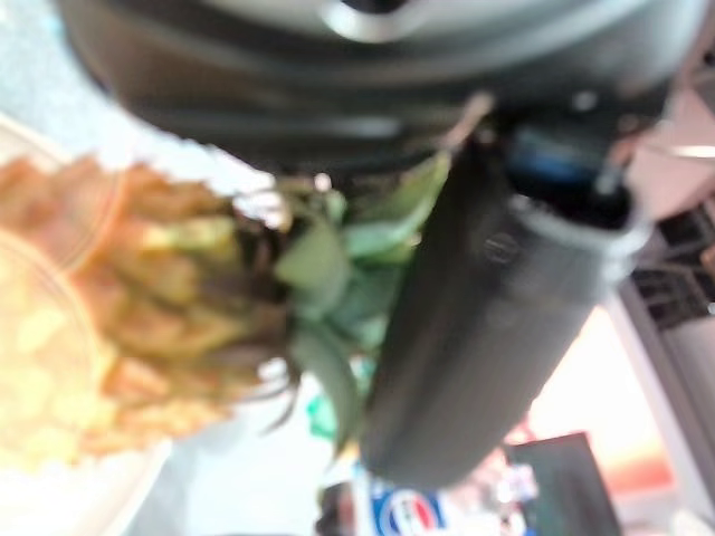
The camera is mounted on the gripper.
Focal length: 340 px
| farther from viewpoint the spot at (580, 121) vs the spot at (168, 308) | spot at (168, 308) |
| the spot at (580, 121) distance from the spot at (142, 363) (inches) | 4.6 |
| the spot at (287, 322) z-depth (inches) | 4.2 |
